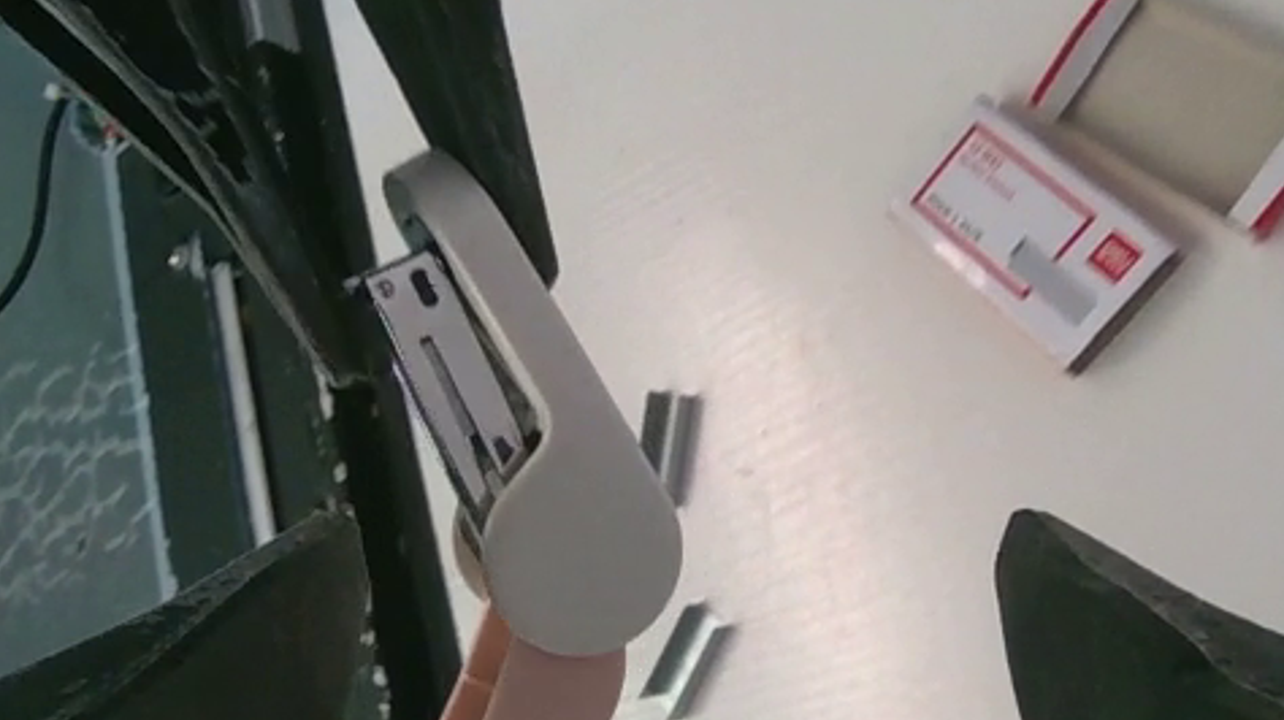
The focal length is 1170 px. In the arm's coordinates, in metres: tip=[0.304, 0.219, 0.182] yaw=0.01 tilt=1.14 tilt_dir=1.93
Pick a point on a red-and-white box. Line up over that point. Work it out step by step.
Red-and-white box: pixel (1030, 228)
Going straight down, the gripper lands at: (678, 537)
Gap right in the picture ≈ -0.007 m, ignoring height (the point only appears right of the landing spot because of the viewpoint)
Gap up in the picture ≈ 0.081 m
Picture right, in the arm's axes = (cos(yaw), sin(yaw)) = (cos(0.01), sin(0.01)) = (1.000, 0.010)
Picture up, in the arm's axes = (-sin(yaw), cos(yaw)) = (-0.010, 1.000)
Move = gap right × picture right + gap up × picture up = -0.007 × (1.000, 0.010) + 0.081 × (-0.010, 1.000) = (-0.008, 0.081) m
New position = tip + move = (0.304, 0.219) + (-0.008, 0.081) = (0.296, 0.300) m
Length of the move = √((-0.008)² + 0.081²) = 0.081 m
Lined up before the move (within 0.02 m)? 0.081 ≥ 0.02, so no
